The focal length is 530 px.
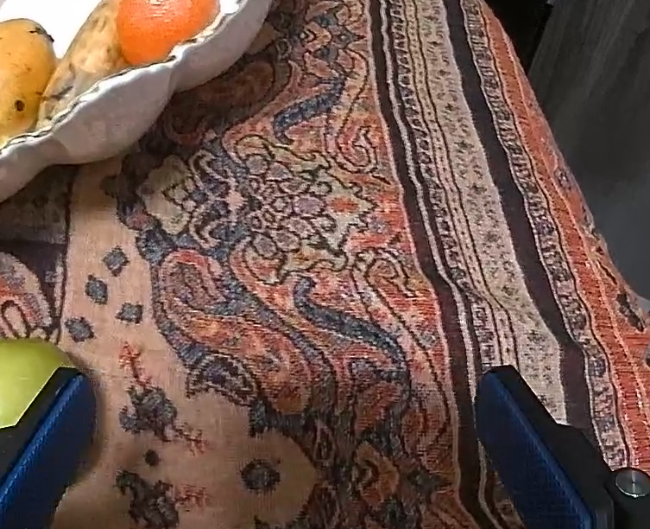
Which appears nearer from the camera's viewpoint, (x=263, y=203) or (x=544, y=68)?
(x=263, y=203)

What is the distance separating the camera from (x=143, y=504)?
0.140 meters

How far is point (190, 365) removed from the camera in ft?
0.531

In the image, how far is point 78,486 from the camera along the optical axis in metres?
0.141

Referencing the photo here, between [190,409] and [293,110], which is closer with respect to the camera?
[190,409]

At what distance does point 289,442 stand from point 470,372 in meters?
0.060

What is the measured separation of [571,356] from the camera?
0.166m

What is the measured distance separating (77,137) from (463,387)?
0.139m

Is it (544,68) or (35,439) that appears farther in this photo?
(544,68)

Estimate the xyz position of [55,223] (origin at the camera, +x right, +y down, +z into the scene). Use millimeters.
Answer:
(-102, -14, 184)

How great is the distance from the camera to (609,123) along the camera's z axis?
0.440 metres

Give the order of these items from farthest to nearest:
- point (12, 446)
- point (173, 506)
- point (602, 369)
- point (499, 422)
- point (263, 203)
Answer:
point (263, 203) > point (602, 369) > point (173, 506) > point (499, 422) > point (12, 446)

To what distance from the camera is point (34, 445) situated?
3.17 inches

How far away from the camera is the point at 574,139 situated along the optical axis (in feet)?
1.562

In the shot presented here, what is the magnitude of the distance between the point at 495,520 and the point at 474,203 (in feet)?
0.374

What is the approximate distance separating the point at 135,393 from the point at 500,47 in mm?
230

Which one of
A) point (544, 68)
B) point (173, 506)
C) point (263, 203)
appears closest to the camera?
point (173, 506)

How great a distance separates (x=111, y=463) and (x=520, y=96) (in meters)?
0.227

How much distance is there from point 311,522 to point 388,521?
0.022m

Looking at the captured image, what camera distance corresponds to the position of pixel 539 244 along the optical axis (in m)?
0.190

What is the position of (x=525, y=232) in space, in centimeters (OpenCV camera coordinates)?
(7.6, -1.1, 19.2)

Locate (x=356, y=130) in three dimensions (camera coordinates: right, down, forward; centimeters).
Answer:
(1.3, -5.4, 21.1)

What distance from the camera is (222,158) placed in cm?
20.0
